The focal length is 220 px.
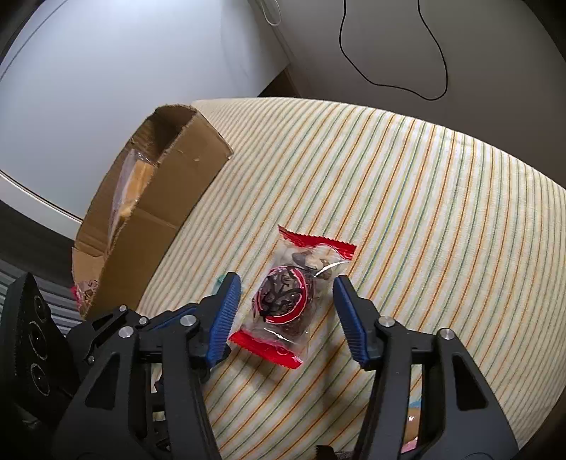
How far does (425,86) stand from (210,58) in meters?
0.46

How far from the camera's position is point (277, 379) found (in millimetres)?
117

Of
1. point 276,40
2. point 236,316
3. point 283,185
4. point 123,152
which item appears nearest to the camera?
point 236,316

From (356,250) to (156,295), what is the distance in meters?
0.19

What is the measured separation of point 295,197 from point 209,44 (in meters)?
0.42

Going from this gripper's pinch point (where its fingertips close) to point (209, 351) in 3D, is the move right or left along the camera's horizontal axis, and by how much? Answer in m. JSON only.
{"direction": "left", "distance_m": 0.027}

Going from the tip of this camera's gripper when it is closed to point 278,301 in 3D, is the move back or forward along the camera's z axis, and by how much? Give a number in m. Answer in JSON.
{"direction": "back", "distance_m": 0.020}

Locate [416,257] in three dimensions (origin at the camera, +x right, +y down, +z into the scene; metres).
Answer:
(0.080, 0.020, 0.113)

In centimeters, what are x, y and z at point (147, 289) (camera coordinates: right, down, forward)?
(-14.8, 7.1, 19.4)

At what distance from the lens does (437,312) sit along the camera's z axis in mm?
96

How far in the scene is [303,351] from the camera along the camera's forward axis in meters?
0.10

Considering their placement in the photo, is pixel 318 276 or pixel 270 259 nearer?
pixel 318 276

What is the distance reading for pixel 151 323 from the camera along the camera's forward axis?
0.13m

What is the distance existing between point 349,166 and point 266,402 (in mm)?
181

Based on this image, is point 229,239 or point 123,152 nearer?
point 229,239

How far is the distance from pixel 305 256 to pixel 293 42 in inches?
21.20

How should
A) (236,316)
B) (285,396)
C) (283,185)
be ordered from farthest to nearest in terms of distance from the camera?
(283,185), (236,316), (285,396)

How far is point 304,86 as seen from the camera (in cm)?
55.8

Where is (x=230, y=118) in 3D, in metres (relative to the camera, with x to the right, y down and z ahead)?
(-0.067, -0.133, 0.247)

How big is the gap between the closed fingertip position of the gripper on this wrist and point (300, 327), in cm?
3.1

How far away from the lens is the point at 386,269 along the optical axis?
11.9 centimetres

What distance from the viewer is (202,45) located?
31.0cm

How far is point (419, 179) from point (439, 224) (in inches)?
1.37

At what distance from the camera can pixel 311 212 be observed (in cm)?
15.4

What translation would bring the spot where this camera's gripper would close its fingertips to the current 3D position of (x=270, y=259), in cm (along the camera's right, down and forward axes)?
(-1.0, -1.1, 2.4)

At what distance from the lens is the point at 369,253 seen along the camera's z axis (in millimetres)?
127
